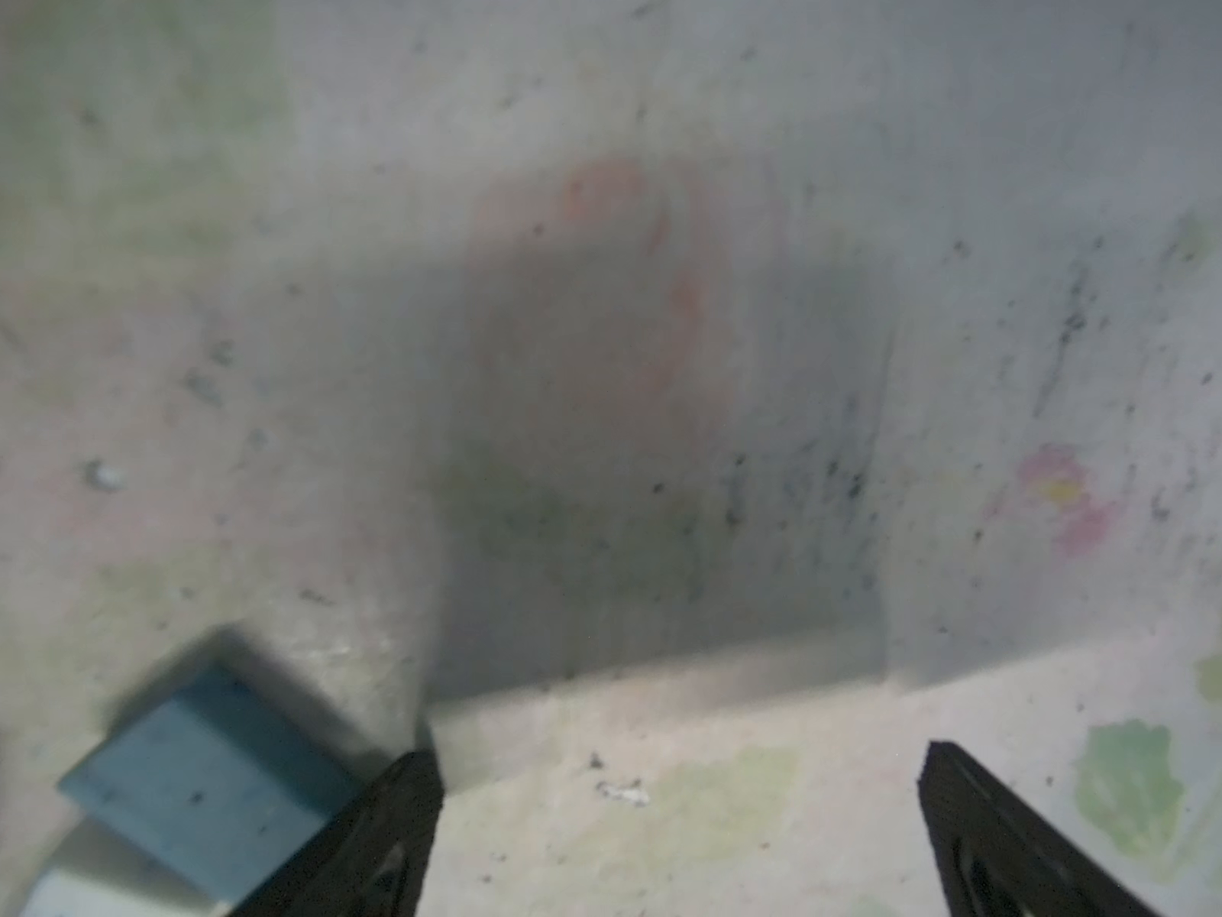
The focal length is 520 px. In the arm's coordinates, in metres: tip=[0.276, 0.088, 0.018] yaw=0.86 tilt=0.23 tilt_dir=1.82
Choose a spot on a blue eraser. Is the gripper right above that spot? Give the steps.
Blue eraser: pixel (205, 769)
Going straight down, the gripper lands at: (663, 737)
Error right in the image ≈ -0.074 m
Error up in the image ≈ 0.010 m, after correcting for the viewing angle (in raw pixels, the point is below the landing spot)
Image right, in the arm's axes = (cos(yaw), sin(yaw)) = (cos(0.86), sin(0.86)) = (0.652, 0.758)
Image up, in the arm's axes = (-sin(yaw), cos(yaw)) = (-0.758, 0.652)
Move = error right * image right + error up * image up = -0.074 * (0.652, 0.758) + 0.010 * (-0.758, 0.652) = (-0.056, -0.050) m
Target = tip + move = (0.276, 0.088) + (-0.056, -0.050) = (0.220, 0.038) m
Distance to move = sqrt((-0.056)^2 + (-0.050)^2) = 0.075 m
Lined up (within 0.02 m)? 0.075 >= 0.02, so no
